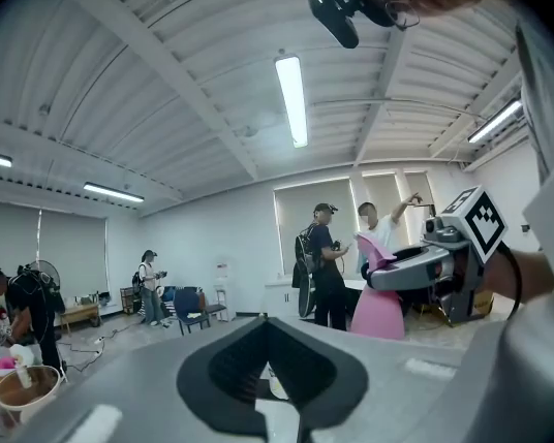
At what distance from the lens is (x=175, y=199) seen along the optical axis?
121.26 inches

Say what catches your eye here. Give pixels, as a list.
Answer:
- pink bottle (378, 310)

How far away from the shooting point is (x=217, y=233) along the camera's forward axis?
3138 mm

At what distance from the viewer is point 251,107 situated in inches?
62.36

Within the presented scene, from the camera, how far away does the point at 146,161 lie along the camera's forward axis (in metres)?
1.954

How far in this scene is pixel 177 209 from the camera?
3446mm

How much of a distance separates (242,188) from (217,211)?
28.62 inches

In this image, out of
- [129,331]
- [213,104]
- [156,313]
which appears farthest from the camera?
[156,313]

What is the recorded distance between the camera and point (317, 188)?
3053 mm

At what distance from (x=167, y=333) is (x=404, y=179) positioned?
5.076 metres

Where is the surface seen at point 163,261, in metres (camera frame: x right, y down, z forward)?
(-2.838, 0.961, 3.253)

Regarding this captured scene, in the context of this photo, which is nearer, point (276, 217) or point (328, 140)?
point (328, 140)

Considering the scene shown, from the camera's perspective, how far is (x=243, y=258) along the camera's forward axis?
116.51 inches

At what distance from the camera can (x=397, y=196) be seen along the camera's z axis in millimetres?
2750

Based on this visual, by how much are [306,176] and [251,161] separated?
1.108m

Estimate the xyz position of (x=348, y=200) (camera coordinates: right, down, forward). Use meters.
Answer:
(1.389, -0.417, 2.927)

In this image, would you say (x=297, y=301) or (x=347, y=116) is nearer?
(x=347, y=116)

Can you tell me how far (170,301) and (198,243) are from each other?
1567 mm
